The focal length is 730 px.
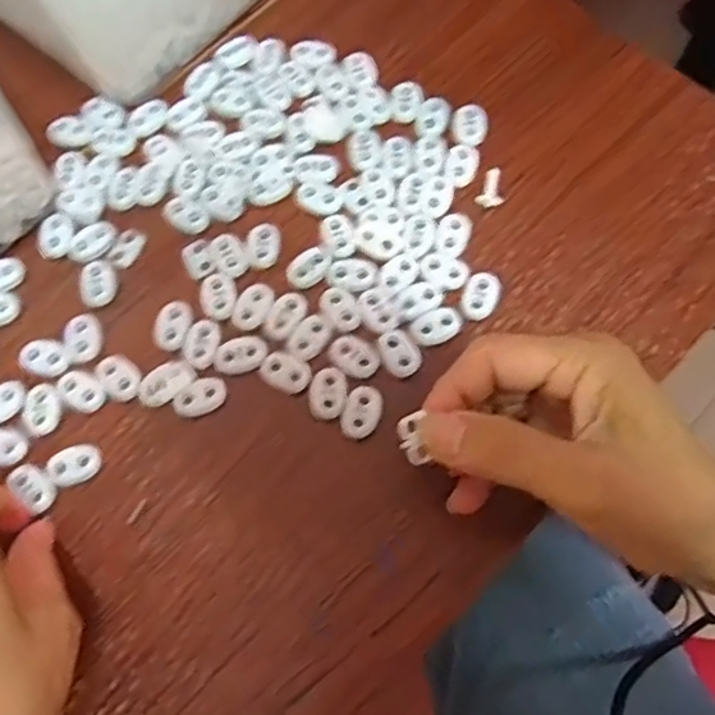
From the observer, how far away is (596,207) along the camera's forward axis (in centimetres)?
35.9

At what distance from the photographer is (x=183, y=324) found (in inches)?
13.20

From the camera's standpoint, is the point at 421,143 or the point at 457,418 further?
the point at 421,143

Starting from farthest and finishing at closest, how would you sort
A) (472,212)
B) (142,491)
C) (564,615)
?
(564,615) > (472,212) > (142,491)

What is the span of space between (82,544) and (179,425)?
0.06 metres

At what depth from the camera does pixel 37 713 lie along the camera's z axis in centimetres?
22.6

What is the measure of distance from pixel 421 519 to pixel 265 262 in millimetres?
138

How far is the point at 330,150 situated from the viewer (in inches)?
14.41

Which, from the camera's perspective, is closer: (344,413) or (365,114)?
(344,413)

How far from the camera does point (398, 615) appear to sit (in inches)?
11.67

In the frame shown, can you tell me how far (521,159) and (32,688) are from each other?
0.995 feet

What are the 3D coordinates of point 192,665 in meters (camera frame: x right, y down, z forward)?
(-0.067, 0.125, 0.293)

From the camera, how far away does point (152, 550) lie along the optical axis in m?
0.31

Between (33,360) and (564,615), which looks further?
(564,615)

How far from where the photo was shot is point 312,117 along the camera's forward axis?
0.37 m

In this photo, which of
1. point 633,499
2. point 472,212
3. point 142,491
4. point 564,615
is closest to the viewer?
point 633,499

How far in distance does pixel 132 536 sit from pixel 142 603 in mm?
28

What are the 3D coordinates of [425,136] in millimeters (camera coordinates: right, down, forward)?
(34, -111, 362)

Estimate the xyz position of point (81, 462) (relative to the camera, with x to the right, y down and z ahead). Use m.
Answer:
(-0.120, 0.045, 0.314)

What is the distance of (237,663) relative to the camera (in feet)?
0.97

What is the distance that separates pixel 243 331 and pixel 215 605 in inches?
4.69

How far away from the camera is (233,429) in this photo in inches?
12.76

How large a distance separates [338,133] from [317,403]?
141mm
